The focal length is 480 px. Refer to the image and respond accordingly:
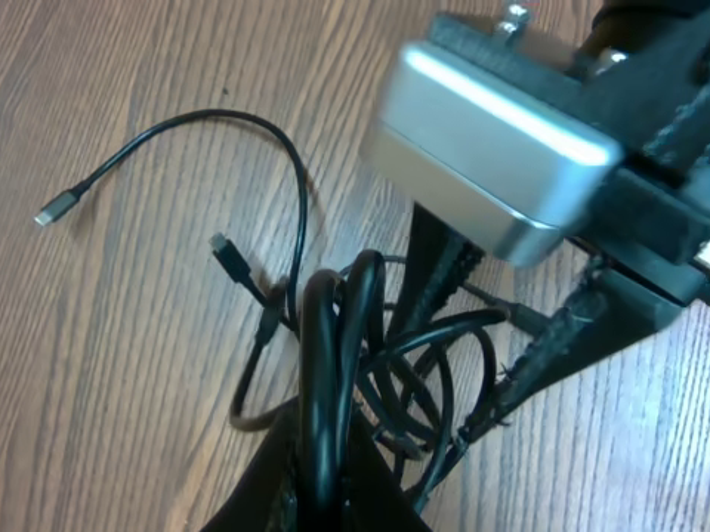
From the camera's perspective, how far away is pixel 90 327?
0.31 meters

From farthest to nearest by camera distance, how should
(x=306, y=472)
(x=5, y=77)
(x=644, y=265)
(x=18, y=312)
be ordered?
(x=5, y=77)
(x=18, y=312)
(x=644, y=265)
(x=306, y=472)

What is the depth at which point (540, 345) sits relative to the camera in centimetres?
14.2

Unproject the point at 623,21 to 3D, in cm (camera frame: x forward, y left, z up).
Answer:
(13.6, -7.4, 6.8)

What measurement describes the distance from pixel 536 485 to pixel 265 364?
7.16 inches

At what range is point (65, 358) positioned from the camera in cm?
31.0

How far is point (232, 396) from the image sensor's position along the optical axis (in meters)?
0.31

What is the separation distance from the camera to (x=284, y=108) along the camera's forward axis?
1.088 ft

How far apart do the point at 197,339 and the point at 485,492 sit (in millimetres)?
205

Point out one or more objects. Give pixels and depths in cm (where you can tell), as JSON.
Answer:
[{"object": "silvery plug", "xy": [53, 212], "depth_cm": 31.9}, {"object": "cables", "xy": [363, 333]}]

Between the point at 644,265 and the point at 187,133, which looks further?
the point at 187,133

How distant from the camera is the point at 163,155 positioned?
328mm

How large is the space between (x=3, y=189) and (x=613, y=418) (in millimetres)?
435

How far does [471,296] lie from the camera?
0.31 meters

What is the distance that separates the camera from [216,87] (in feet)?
1.10

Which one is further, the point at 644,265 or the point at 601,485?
the point at 601,485

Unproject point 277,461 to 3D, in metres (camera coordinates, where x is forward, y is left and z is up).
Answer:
(0.071, 0.012, -0.029)

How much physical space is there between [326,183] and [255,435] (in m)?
0.17
